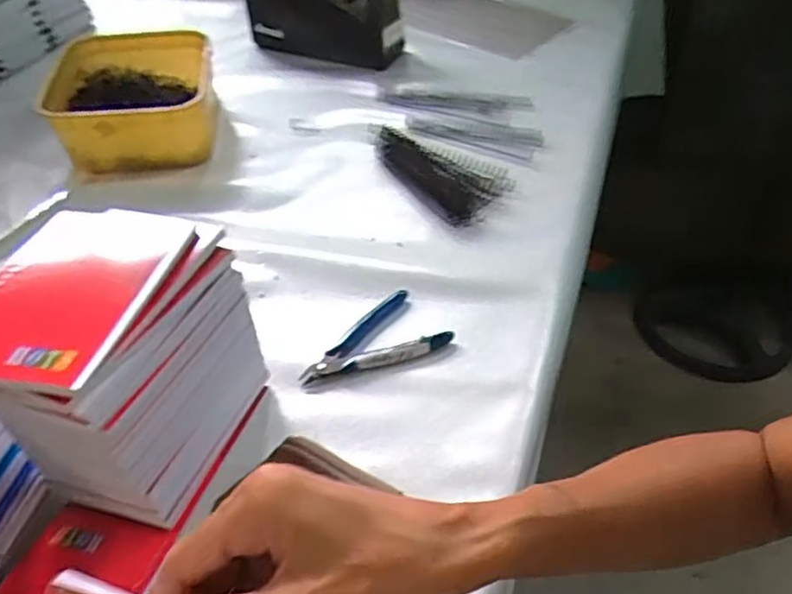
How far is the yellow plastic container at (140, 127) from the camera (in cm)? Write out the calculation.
Edge pixels: (38, 102), (217, 102)
Actual span ≈ 19.6 cm
Span in the image = 217 - 38 = 179 px
Focal length ≈ 640 px
Distance = focal length × actual span / span in the image = 640 × 19.6 / 179 = 70.1 cm
